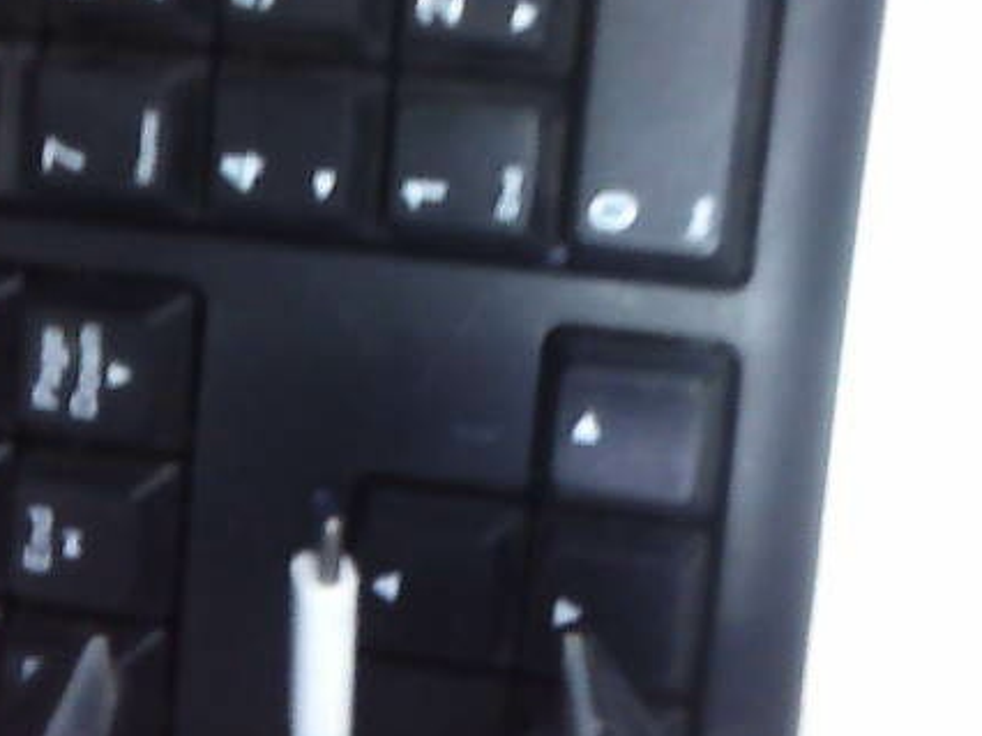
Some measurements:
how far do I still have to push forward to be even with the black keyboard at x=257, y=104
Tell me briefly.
About 0.033 meters, forward only.

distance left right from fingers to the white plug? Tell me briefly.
Looks like 0.002 meters to the left.

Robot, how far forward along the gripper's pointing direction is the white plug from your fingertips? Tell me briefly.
0.012 meters in the pointing direction.

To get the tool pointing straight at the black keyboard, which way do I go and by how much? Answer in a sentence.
Move 0.009 meters to the left and 0.039 meters up to align with the black keyboard.

